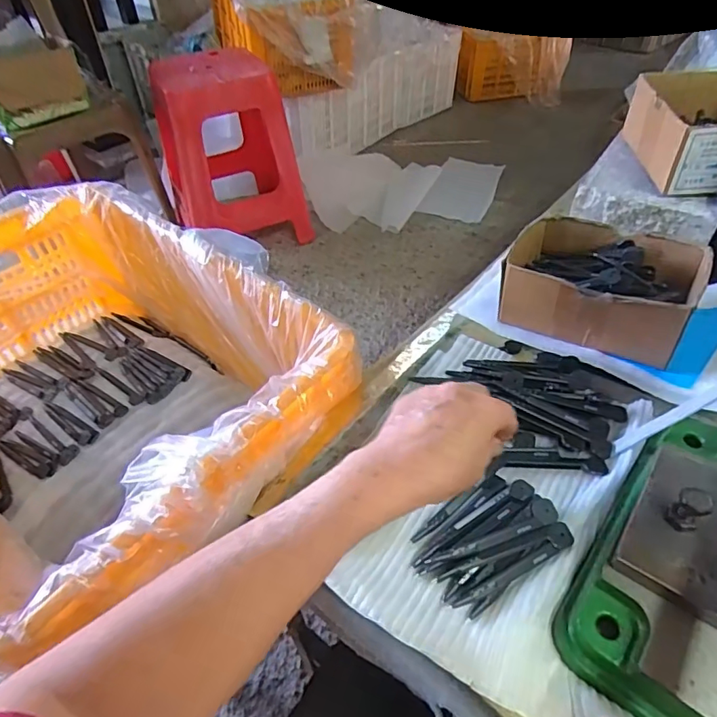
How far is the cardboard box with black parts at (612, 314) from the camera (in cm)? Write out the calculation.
Edge pixels: (505, 256), (695, 309)
Real size ≈ 19.1 cm
Size in the image = √((695 - 505)² + (309 - 256)²) = 197 px
Focal length ≈ 510 px
Distance = focal length · real size / size in the image = 510 · 19.1 / 197 = 49.4 cm
